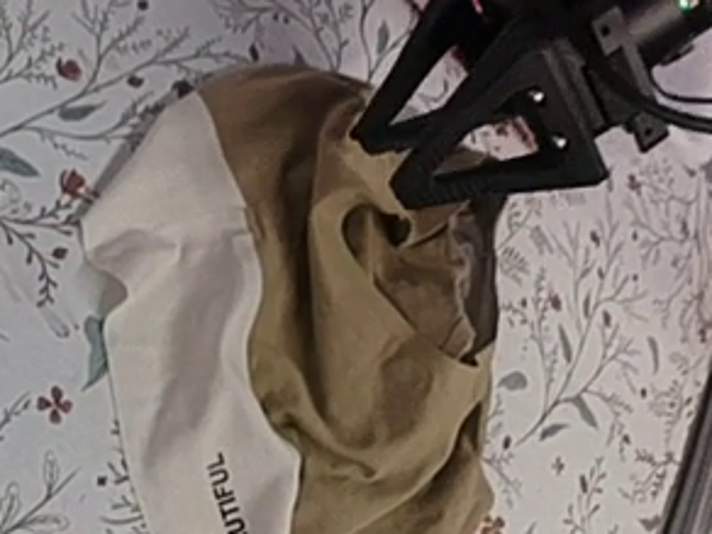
How far off is the spot at column 708, row 401 from whoever took this picture?
A: 23.2 in
B: 69.6 in
C: 40.2 in
-> A
For this photo, is the spot at column 705, row 201 or the spot at column 349, row 184 closer to the camera?
A: the spot at column 705, row 201
B: the spot at column 349, row 184
-> B
The spot at column 169, row 147 is less than 10 in from camera, true?
A: Yes
B: No
-> B
At what distance from the camera does the spot at column 247, row 13 appear?
A: 15.9 in
B: 30.3 in
-> A
At what distance from the camera does the spot at column 247, row 405 appear?
A: 8.6 in
B: 12.5 in
-> B
Find the distance between the spot at column 247, row 13 and the spot at column 169, row 147.
A: 2.6 in
B: 4.3 in
-> B
Depth estimate for the spot at column 206, row 445, please.
A: 12.1 in
B: 19.5 in
-> A
